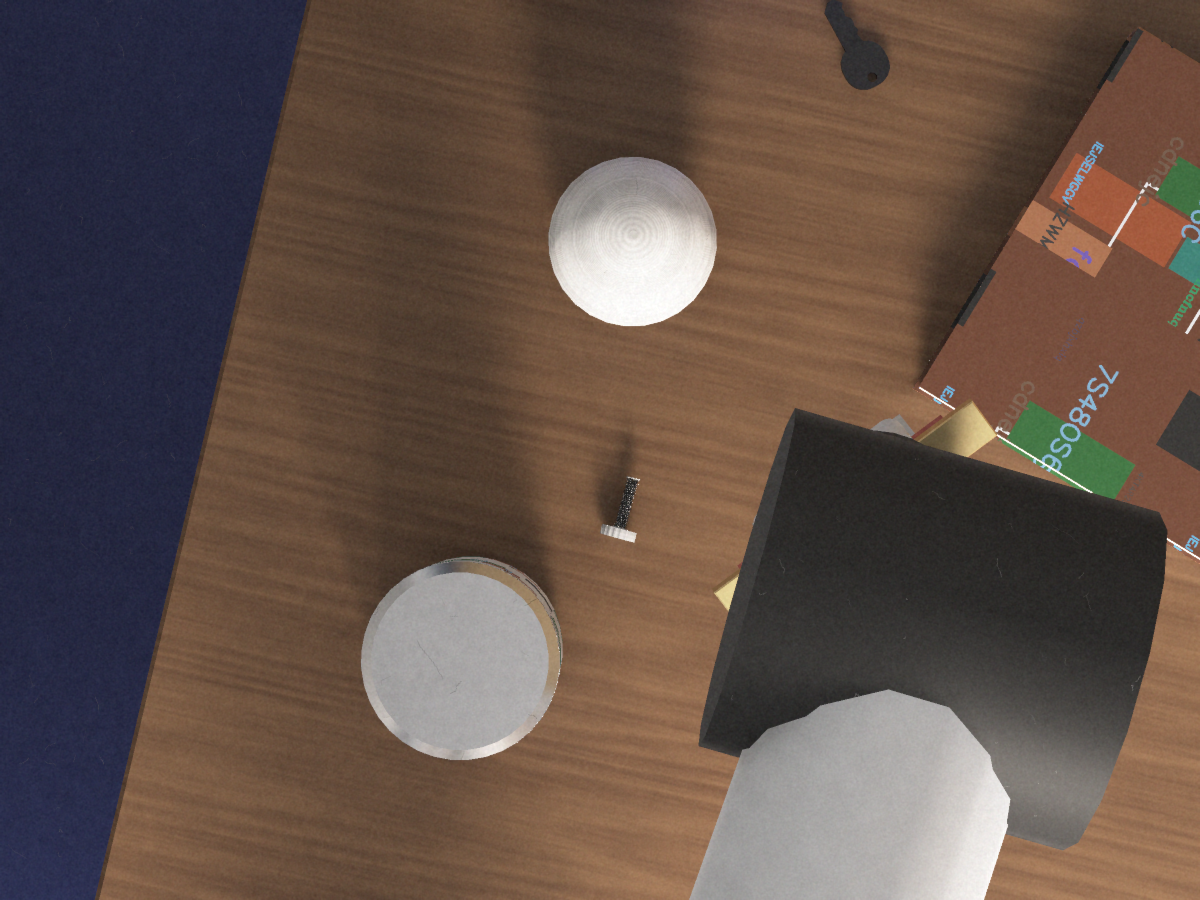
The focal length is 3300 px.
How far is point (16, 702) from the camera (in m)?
2.057
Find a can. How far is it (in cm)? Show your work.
Location: (462, 658)
Endpoints: (462, 557), (462, 759)
Apparent size = 759 - 557 = 202 px
True size ≈ 7.5 cm
Depth = focal length · true size / apparent size = 3300 · 7.5 / 202 = 122.5 cm
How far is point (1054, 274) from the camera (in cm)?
131.1
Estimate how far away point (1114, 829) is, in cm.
133.5
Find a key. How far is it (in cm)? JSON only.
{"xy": [857, 51], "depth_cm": 133.7}
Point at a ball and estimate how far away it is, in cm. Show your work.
Location: (632, 241)
Endpoints: (595, 166), (670, 316)
Apparent size = √((670 - 595)² + (316 - 166)²) = 168 px
True size ≈ 6.6 cm
Depth = focal length · true size / apparent size = 3300 · 6.6 / 168 = 129.6 cm
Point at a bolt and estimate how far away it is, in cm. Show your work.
Location: (623, 514)
Endpoints: (616, 537), (633, 478)
Apparent size = √((633 - 616)² + (537 - 478)²) = 61 px
True size ≈ 2.5 cm
Depth = focal length · true size / apparent size = 3300 · 2.5 / 61 = 135.2 cm
